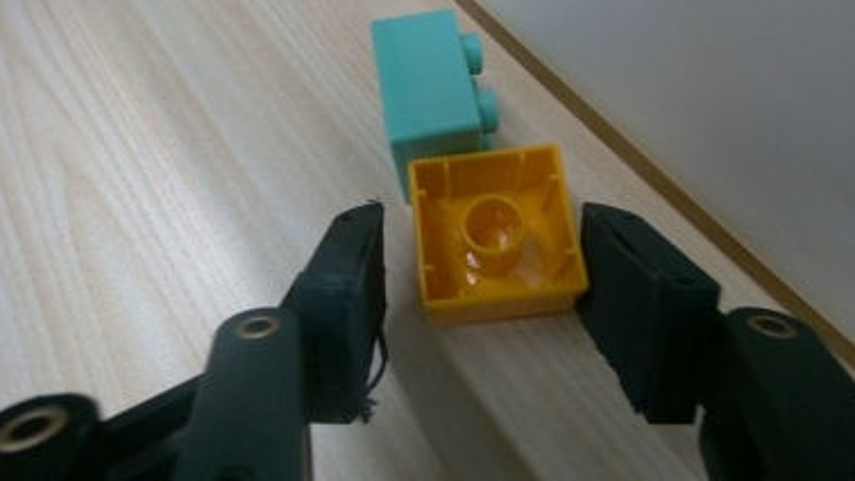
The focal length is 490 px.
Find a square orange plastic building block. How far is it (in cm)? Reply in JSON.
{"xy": [509, 225], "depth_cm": 8.9}
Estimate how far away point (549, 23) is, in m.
0.112
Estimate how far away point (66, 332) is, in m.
0.116
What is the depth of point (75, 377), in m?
0.112
